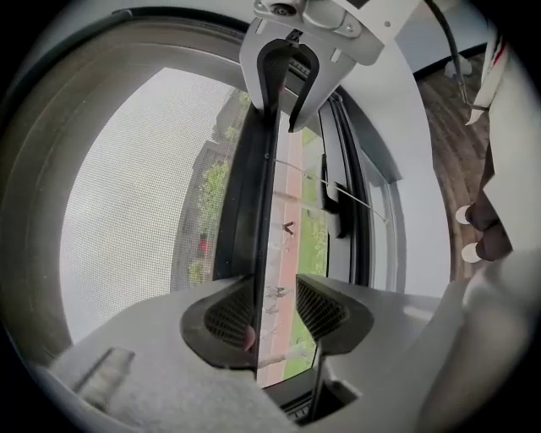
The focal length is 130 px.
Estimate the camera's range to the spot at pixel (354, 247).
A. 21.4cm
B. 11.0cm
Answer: A.
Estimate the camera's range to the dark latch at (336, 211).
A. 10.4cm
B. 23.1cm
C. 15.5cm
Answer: B.
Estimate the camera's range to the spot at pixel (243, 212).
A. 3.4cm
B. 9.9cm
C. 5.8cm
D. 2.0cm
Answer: B.
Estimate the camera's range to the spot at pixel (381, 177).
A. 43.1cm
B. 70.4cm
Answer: B.
